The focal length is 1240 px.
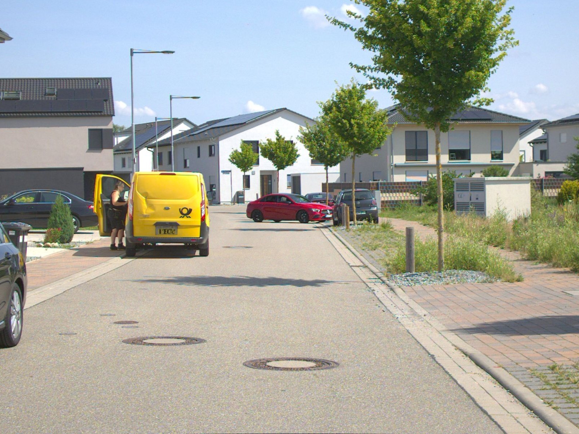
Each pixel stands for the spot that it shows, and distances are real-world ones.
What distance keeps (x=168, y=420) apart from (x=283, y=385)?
66.6 inches

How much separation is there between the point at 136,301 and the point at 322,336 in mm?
4774

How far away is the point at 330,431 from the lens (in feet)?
26.2

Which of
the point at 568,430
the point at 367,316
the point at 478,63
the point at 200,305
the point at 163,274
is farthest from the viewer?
the point at 163,274

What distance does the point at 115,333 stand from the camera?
532 inches

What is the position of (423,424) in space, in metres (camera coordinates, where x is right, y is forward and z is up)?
(0.89, 8.28, -1.38)

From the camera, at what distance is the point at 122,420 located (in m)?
8.34

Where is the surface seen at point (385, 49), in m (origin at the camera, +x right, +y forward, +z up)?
(1.65, 21.25, 2.85)

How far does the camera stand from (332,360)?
1143 cm

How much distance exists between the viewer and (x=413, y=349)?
1235 centimetres

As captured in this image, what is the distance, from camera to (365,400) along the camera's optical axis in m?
9.17

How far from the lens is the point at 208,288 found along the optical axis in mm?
19717

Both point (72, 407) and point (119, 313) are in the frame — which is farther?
point (119, 313)

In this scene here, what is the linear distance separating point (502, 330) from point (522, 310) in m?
2.16

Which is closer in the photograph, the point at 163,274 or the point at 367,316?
the point at 367,316

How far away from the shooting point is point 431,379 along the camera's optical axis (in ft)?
33.6

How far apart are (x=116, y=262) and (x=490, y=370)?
16.2m

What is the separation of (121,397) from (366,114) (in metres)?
36.9

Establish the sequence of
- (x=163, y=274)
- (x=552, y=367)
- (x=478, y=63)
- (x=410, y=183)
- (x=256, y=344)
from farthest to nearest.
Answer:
(x=410, y=183) → (x=163, y=274) → (x=478, y=63) → (x=256, y=344) → (x=552, y=367)

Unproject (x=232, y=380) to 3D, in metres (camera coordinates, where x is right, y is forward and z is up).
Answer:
(-0.47, 10.15, -1.33)

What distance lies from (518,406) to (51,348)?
16.9ft

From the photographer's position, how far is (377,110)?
4574 cm

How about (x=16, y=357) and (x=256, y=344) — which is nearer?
(x=16, y=357)
